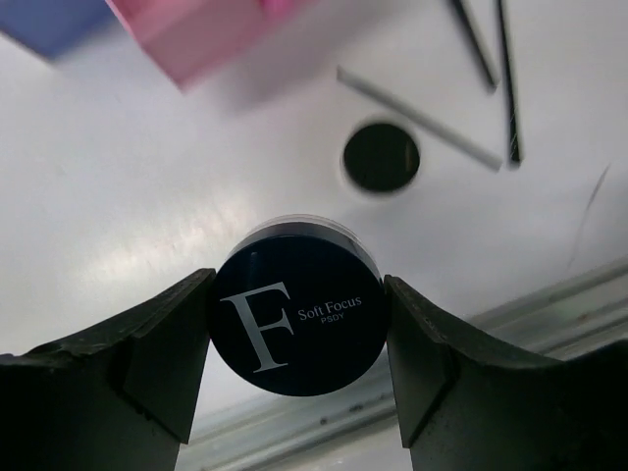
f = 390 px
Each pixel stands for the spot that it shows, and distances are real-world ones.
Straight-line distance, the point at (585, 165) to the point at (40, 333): 51.5 centimetres.
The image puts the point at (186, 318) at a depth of 11.4 centimetres.
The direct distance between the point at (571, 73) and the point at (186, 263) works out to 39.4 centimetres.
